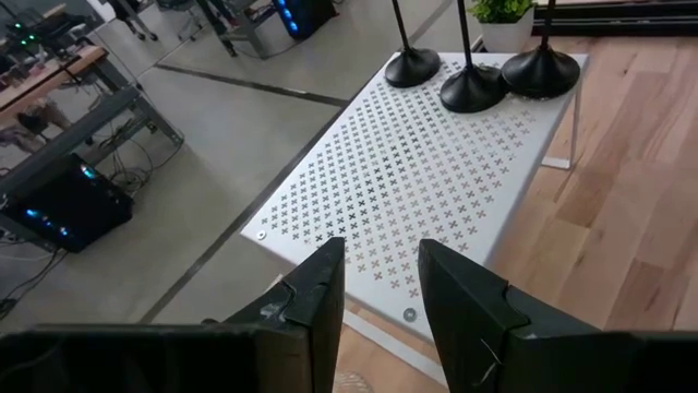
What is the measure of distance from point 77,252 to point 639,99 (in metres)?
3.04

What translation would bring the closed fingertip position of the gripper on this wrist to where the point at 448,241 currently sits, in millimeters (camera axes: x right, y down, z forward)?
(66, 14, 167)

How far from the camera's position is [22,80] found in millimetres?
2393

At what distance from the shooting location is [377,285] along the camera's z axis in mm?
274

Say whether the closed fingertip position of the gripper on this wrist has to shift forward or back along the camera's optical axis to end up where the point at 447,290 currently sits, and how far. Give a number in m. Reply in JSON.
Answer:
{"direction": "back", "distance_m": 0.028}

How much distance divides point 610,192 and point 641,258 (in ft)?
0.29

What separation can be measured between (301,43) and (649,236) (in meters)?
3.39

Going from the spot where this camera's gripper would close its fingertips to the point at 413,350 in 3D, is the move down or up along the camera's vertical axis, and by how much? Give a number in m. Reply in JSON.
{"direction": "down", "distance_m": 0.145}

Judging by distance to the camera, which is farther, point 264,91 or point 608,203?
point 264,91

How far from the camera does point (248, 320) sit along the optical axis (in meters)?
0.06

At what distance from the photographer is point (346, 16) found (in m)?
3.32

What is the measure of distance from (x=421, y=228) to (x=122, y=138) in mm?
3110

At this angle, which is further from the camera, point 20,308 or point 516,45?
point 20,308

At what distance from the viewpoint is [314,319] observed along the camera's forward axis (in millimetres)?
62

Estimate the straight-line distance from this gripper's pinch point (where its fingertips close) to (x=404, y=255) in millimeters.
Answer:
178

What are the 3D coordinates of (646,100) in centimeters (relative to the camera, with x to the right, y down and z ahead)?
(40.2, -13.4, 47.6)

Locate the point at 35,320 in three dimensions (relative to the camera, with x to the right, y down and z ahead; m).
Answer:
(-1.911, 0.731, 2.115)

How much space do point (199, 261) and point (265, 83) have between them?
1745mm

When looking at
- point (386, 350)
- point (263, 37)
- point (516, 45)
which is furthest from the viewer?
point (263, 37)

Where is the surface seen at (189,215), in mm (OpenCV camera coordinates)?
(-1015, 101, 2203)

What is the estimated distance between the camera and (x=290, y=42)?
3.42m

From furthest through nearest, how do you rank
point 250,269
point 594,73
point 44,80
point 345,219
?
point 44,80 > point 250,269 > point 594,73 > point 345,219

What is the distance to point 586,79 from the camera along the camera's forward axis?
543 mm

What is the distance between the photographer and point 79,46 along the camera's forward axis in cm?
244.8

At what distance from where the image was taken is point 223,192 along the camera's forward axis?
2.23m

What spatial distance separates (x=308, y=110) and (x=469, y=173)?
2.29m
